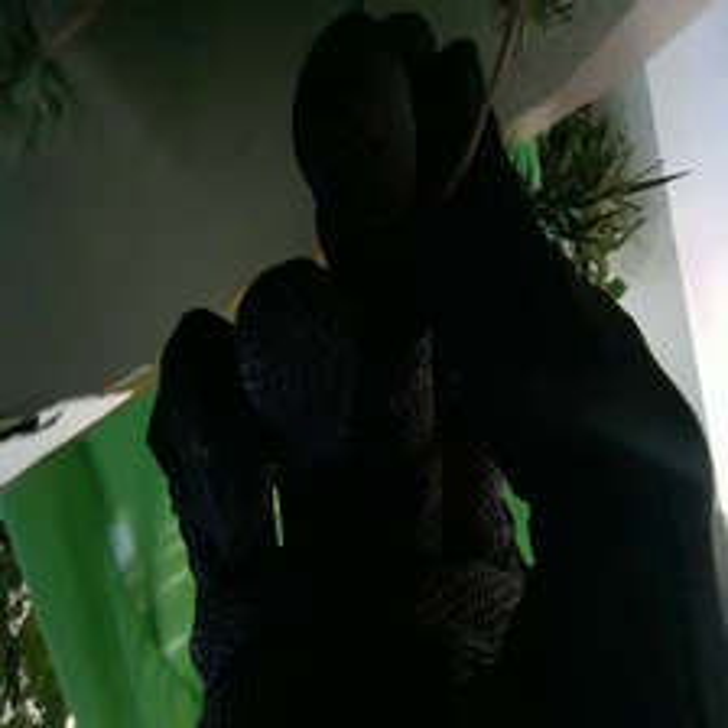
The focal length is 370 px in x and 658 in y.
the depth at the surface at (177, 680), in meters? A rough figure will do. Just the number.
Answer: 1.30
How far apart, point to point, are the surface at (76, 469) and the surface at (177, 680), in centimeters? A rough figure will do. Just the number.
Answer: 54
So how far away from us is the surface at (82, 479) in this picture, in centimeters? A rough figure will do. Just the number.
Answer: 122
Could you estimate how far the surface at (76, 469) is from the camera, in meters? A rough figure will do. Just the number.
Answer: 1.22
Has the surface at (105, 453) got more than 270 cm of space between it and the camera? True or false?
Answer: False
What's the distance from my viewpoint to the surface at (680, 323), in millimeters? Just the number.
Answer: 2409
